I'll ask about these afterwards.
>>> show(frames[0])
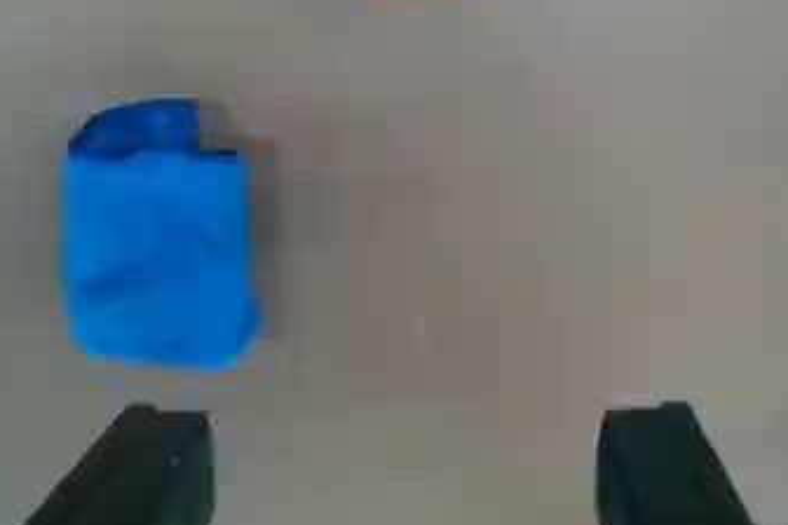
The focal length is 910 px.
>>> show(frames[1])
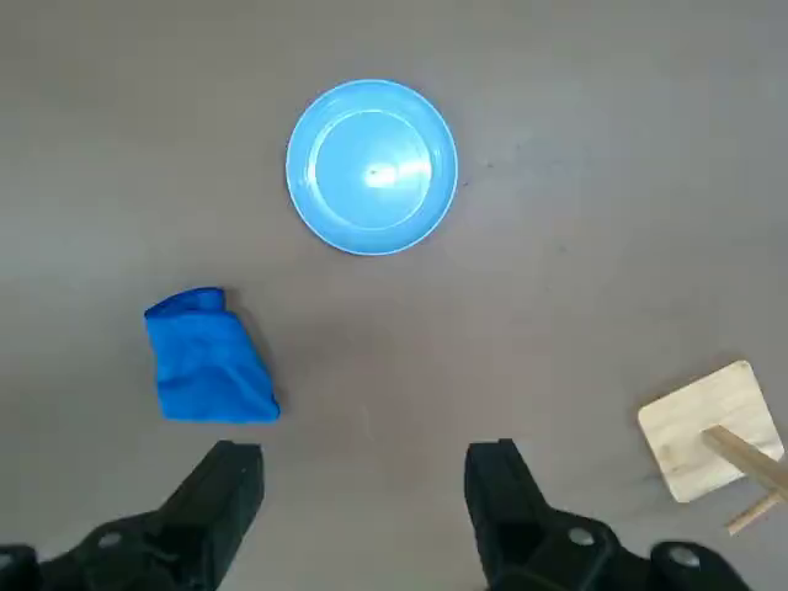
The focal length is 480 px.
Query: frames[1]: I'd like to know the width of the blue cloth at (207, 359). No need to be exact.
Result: 0.12 metres.
